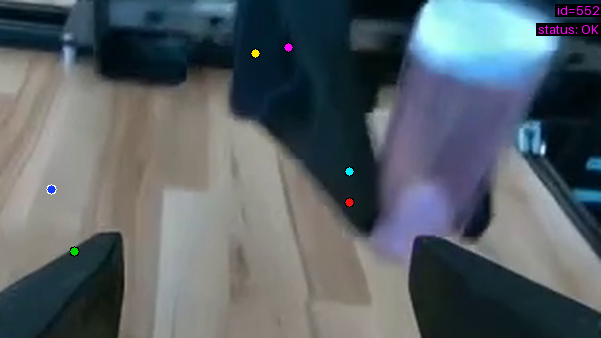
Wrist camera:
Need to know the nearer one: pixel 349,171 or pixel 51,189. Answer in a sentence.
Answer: From the camera's viewpoint, the closer of pixel 349,171 and pixel 51,189 is pixel 349,171.
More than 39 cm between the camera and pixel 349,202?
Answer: Nope.
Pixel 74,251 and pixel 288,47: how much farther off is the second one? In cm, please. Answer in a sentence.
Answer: Taking pixel 74,251 as the reference, pixel 288,47 is farther away by 8.8 cm.
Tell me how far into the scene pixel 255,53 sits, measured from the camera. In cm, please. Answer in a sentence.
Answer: The distance from the camera to pixel 255,53 comes out to 19.0 cm.
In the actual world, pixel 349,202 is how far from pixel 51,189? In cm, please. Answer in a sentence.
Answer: Between pixel 349,202 and pixel 51,189, the distance is 31.7 cm.
